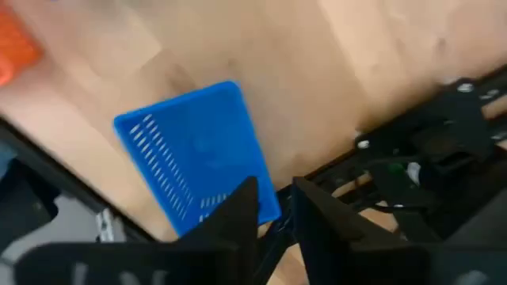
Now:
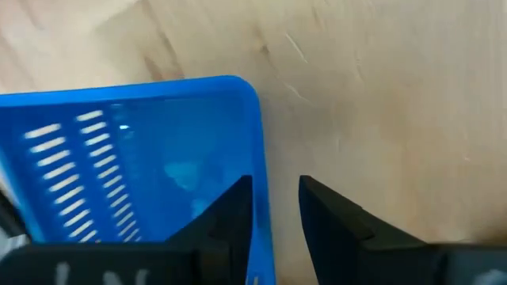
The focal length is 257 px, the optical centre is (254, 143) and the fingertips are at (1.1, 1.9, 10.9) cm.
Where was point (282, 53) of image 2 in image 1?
[242, 60]
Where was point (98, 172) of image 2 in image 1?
[162, 153]
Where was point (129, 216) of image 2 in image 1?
[180, 176]
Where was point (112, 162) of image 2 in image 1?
[166, 146]
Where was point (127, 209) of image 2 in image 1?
[178, 172]
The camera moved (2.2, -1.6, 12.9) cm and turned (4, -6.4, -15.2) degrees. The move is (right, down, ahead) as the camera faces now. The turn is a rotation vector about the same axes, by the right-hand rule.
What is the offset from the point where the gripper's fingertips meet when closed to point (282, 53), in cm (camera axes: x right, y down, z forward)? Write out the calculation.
Match in image 1: (242, 60)
Lens distortion: small
Without the rotation = (242, 60) rotated by (-4, 6.4, 15.2) degrees = (290, 82)
Disparity in y = 82 - 53 = 29 px
Pixels from centre = 82 - 143 = -61 px
Depth = (focal length * move down - pixels from centre * move ahead) / disparity = (257 * (-1.6) - (-61) * 12.9) / 29 = (-411.2 - (-786.9)) / 29 = 375.7 / 29 = 13.0 cm
Right of the camera = (x - centre x) * depth / focal length = (282 - 254) * 13.0 / 257 = 1.4 cm
Down from the camera = (y - centre y) * depth / focal length = (53 - 143) * 13.0 / 257 = -4.6 cm
From the fingertips = (right, down, depth) - fingertips = (1.4, -4.6, 13.0) - (1.1, 1.9, 10.9) = (0.3, -6.5, 2.1) cm
If I closed now, would that point be between the fingertips? no
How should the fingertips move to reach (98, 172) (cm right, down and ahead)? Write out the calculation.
Match in image 1: (162, 153)
Lens distortion: small
Without the rotation = (162, 153) rotated by (-4, 6.4, 15.2) degrees = (191, 150)
Disparity in x = 191 - 98 = 93 px
Pixels from centre = 191 - 254 = -63 px
Depth = (focal length * move right - pixels from centre * move ahead) / disparity = (257 * 2.2 - (-63) * 12.9) / 93 = (565.4 - (-812.7)) / 93 = 1378.1 / 93 = 14.8 cm
Right of the camera = (x - centre x) * depth / focal length = (98 - 254) * 14.8 / 257 = -9.0 cm
Down from the camera = (y - centre y) * depth / focal length = (172 - 143) * 14.8 / 257 = 1.7 cm
From the fingertips = (right, down, depth) - fingertips = (-9.0, 1.7, 14.8) - (1.1, 1.9, 10.9) = (-10.1, -0.2, 3.9) cm
If I closed now, would that point be between the fingertips? no
